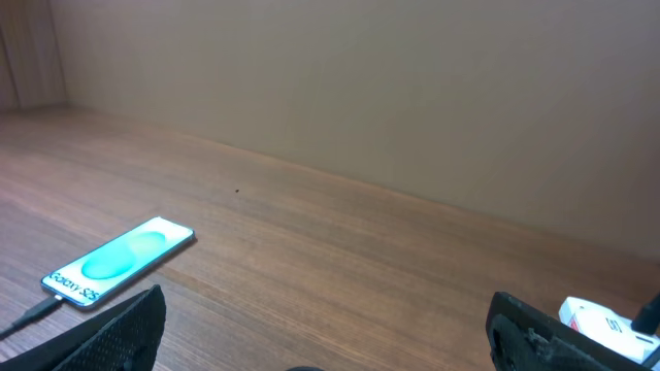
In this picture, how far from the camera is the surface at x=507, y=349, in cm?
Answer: 8.5 cm
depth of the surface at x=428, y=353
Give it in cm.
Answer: 31.0 cm
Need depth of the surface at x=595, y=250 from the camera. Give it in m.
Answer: 0.523 m
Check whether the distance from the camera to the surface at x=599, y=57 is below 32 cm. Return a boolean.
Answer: false
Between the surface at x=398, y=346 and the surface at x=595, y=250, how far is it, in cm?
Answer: 41.7 cm
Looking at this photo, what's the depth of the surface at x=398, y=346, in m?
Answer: 0.313 m
